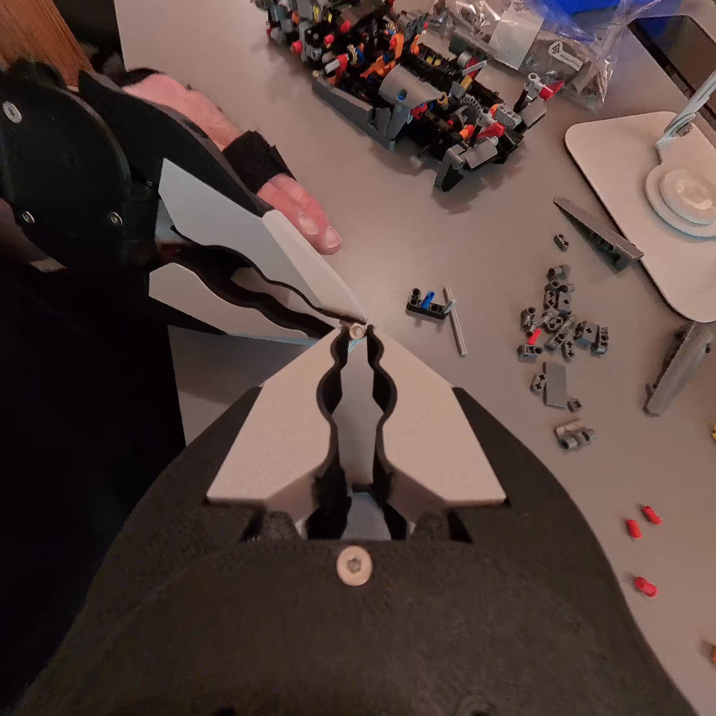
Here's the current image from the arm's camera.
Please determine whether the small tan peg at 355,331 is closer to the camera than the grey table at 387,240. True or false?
true
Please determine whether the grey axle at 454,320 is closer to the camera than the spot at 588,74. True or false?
true
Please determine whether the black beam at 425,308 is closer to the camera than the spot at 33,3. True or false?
true
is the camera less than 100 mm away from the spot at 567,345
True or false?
false
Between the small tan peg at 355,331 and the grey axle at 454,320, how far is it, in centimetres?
11.2 cm
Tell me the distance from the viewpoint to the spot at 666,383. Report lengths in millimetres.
224 mm
